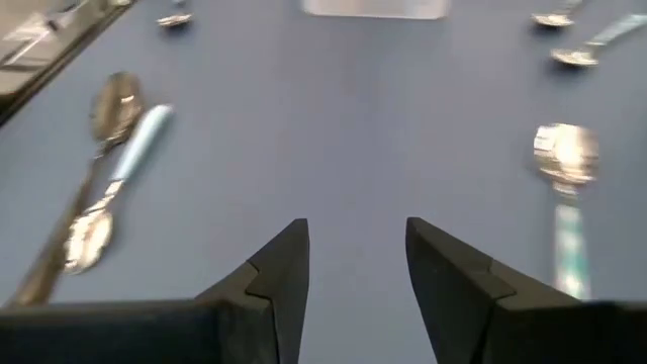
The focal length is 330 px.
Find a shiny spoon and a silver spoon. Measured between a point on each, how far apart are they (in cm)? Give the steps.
Shiny spoon: at (117, 107), depth ~ 29.2 cm
Silver spoon: at (91, 229), depth ~ 22.8 cm
Offset in the image plane ~ 10.2 cm
Depth offset = 29.2 - 22.8 = 6.4 cm
Distance = sqrt(offset in the image plane**2 + depth offset**2) = sqrt(10.2**2 + 6.4**2) = 12.0 cm
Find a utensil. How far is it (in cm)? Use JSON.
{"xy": [582, 56], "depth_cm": 34.3}
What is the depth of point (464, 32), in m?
0.390
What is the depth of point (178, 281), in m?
0.206
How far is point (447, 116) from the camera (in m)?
0.296
